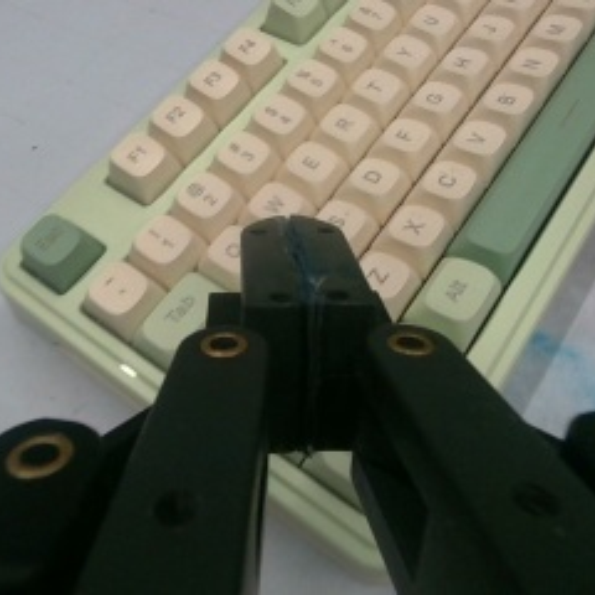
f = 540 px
Input: If you stuck a marker halfway between the space bar and the Ctrl key at (63,251), which side of the marker would the Ctrl key at (63,251) be on, left or right?
Output: left
Input: Held up as a printed transparency and seen from its printed side, which side of the Ctrl key at (63,251) would the space bar be on, right or left?
Output: right
